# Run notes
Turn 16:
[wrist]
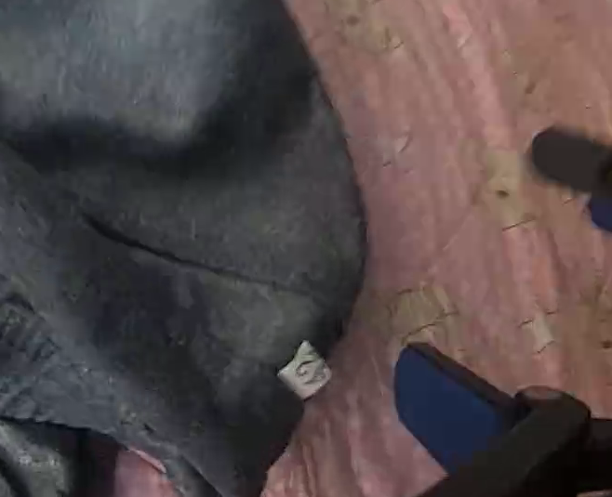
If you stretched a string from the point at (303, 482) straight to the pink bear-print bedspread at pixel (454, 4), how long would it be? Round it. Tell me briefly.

Estimated: 39 centimeters.

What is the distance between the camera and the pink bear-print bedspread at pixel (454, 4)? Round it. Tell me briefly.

Around 51 centimeters.

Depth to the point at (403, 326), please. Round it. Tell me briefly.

35 centimeters from the camera.

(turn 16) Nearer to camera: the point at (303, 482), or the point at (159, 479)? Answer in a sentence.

The nearer one is the point at (159, 479).

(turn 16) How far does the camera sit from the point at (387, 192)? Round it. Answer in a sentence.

I'd say 38 centimeters.

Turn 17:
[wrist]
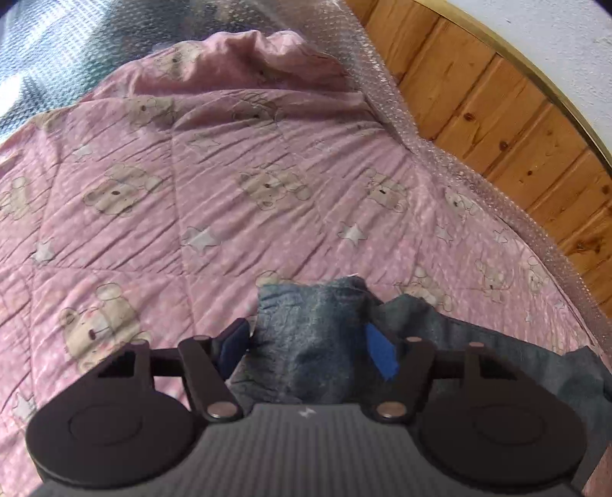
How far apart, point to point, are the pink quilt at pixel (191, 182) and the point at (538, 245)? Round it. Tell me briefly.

roughly 49 centimeters

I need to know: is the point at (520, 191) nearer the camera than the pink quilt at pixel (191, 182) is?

no

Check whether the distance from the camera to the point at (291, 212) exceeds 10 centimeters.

yes

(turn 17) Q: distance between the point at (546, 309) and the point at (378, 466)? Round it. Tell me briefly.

Around 46 centimeters.

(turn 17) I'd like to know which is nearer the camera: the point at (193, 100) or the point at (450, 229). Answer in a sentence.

That would be the point at (193, 100).

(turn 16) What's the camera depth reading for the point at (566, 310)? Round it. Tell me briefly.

45 centimeters, roughly.

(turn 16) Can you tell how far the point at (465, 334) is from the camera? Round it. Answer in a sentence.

Its depth is about 38 centimeters.

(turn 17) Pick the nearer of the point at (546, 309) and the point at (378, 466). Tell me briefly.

The point at (378, 466), by the look of it.

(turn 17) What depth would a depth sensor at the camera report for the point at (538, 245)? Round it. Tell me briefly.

Roughly 35 centimeters from the viewpoint.

